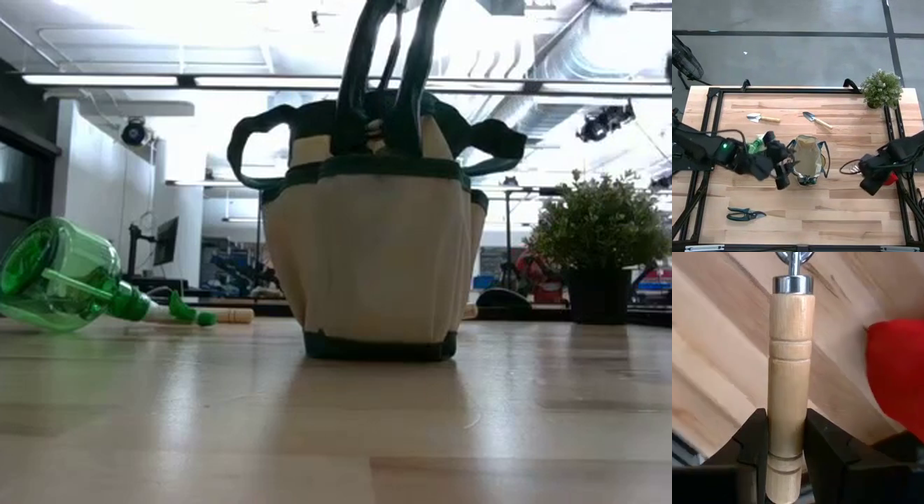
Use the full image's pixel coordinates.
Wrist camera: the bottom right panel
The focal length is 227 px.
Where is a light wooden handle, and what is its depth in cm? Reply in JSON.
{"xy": [787, 378], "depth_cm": 8.6}
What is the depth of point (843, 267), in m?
0.163
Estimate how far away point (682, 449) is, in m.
0.330
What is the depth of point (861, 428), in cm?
23.4
